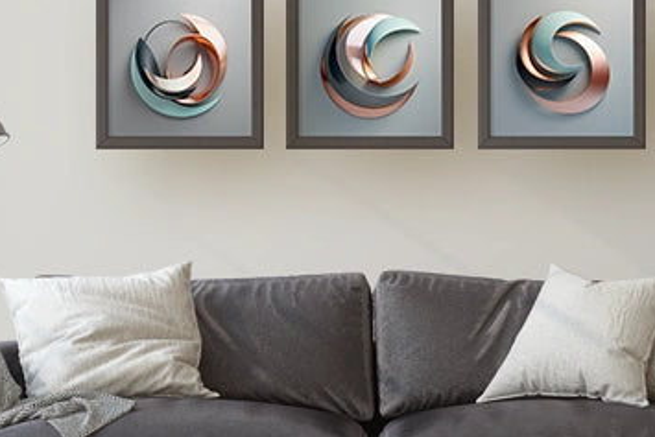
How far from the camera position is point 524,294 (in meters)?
4.46

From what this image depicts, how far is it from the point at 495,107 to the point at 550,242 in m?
0.51

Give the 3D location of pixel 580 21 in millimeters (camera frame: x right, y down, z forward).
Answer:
(850, -664, 4961)

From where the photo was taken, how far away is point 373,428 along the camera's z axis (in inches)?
169

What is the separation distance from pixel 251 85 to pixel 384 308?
1.02 metres

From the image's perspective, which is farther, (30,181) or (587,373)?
(30,181)

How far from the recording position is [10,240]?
515 cm

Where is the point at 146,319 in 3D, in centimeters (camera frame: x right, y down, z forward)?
(-51, 29, 422)

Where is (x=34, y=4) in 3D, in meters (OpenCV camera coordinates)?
(-1.02, -0.74, 5.16)

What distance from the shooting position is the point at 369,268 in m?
5.10

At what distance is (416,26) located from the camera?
16.4 ft

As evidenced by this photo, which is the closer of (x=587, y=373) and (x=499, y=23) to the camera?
(x=587, y=373)

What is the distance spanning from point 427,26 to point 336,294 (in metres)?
1.09

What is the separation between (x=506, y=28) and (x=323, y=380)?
1.45 m

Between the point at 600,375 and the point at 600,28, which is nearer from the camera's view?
the point at 600,375

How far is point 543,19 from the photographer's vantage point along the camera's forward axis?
4.98 metres

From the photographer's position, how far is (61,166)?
5145mm

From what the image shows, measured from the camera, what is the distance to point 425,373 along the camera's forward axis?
4.29 meters

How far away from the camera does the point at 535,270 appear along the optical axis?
5.08 m

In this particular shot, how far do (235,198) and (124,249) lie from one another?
419 millimetres

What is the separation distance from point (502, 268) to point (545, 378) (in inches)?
38.0
